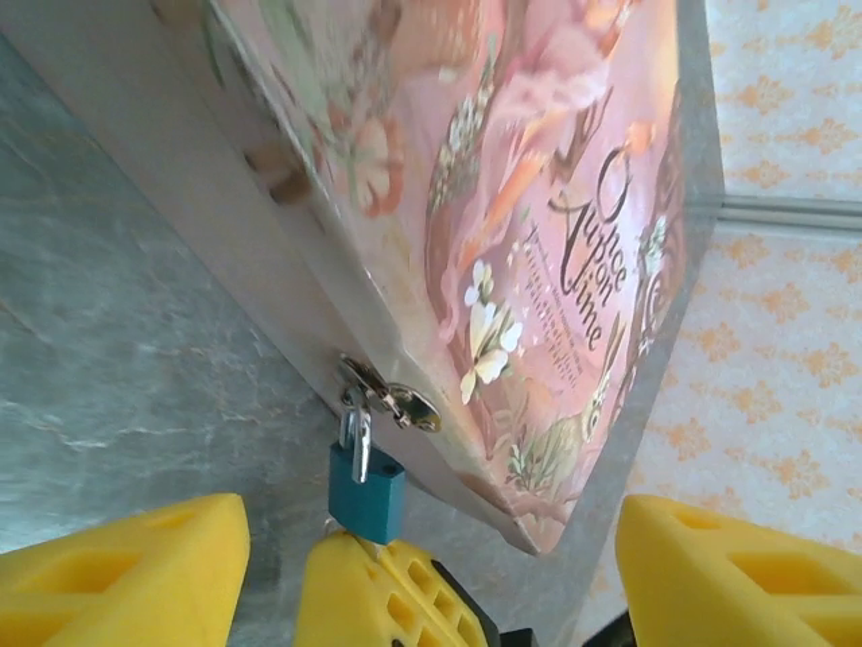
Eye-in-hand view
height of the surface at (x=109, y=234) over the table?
0.0 inches
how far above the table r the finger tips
4.3 inches
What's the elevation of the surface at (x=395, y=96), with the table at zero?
3.3 inches
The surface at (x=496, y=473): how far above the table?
3.4 inches
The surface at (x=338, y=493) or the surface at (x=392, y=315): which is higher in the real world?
the surface at (x=392, y=315)
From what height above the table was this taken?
6.2 inches
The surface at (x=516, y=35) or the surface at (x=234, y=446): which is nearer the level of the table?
the surface at (x=234, y=446)
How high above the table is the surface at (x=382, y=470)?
2.6 inches
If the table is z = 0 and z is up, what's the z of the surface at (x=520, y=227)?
3.3 inches
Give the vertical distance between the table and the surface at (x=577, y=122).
3.4 inches
